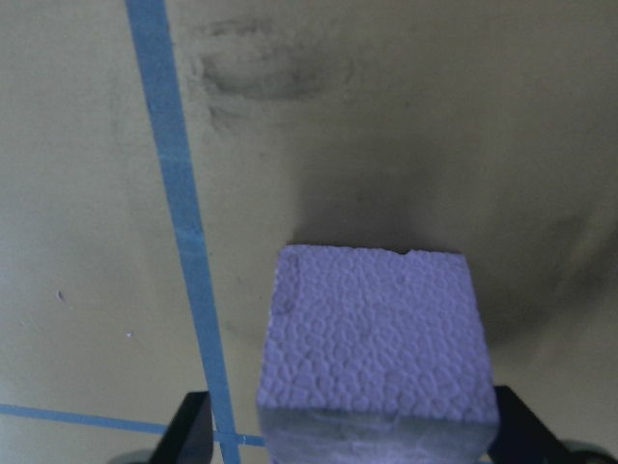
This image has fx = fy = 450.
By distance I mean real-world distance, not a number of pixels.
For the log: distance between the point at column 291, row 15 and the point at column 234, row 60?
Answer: 1.9 cm.
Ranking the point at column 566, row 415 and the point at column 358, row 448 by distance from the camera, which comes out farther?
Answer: The point at column 566, row 415.
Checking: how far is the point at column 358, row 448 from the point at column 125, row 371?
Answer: 14.0 cm.
